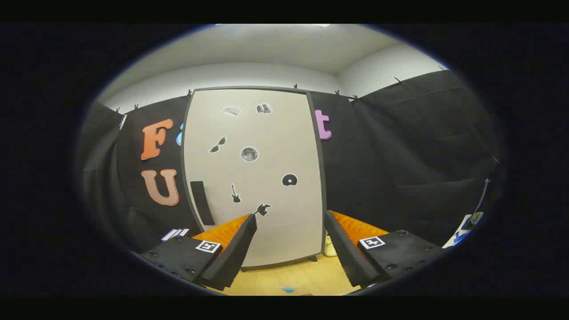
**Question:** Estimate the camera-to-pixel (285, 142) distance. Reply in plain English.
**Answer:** Pixel (285, 142) sits about 39.8cm away.

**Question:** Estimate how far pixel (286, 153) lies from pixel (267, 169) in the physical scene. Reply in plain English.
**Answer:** Roughly 7.1cm in a straight line.

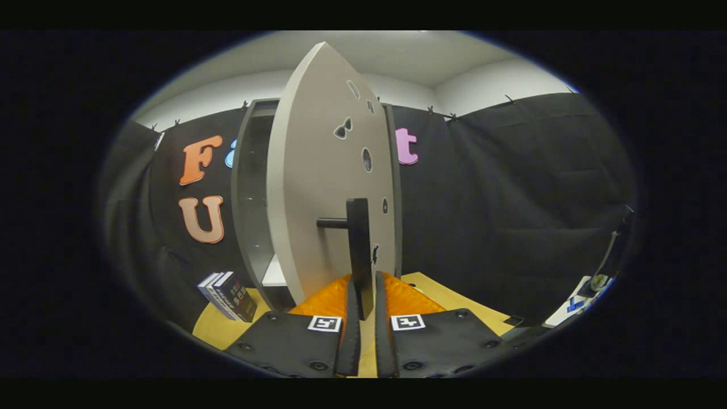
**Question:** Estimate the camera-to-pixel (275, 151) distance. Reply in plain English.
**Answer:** Pixel (275, 151) sits about 9.7cm away.

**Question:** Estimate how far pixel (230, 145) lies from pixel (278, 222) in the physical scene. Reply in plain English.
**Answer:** Roughly 101.7cm in a straight line.

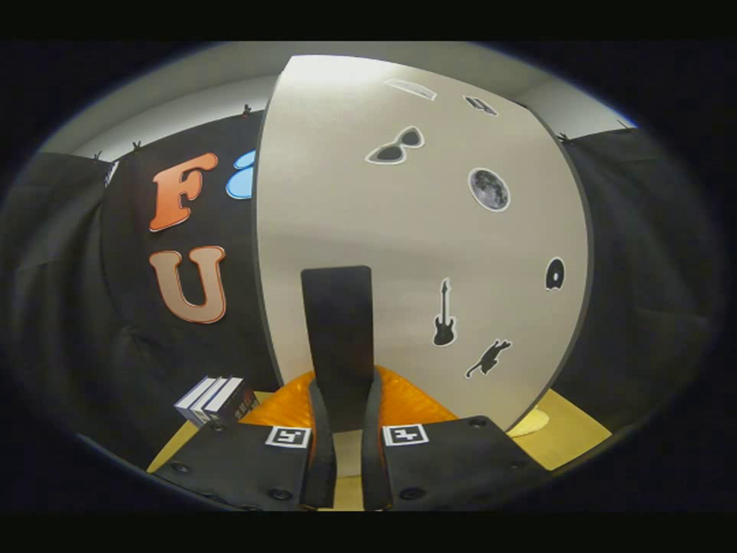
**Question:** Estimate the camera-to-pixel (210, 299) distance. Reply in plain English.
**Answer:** Pixel (210, 299) sits about 71.7cm away.

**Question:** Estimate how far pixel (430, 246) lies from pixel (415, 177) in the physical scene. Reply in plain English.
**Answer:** Roughly 5.9cm in a straight line.

